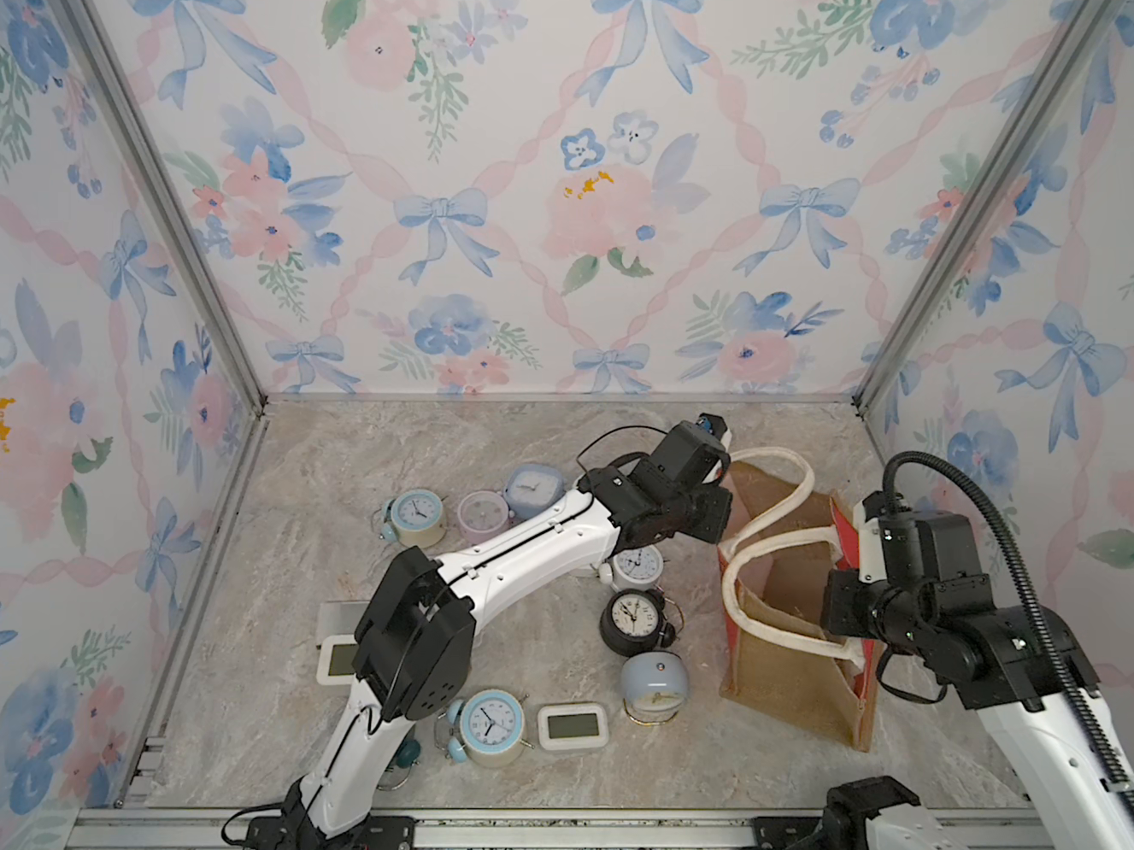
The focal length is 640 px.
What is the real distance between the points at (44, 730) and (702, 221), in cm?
110.0
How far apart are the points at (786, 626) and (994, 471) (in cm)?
49.9
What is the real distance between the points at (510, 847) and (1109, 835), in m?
0.585
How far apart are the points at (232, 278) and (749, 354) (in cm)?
92.8
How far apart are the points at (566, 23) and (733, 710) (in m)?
0.923
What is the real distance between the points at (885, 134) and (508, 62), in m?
0.530
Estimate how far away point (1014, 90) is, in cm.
84.4
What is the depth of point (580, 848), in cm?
77.3
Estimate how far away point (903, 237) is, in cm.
101.1
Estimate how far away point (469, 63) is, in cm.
83.1
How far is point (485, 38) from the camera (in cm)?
81.0
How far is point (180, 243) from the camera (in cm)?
97.5
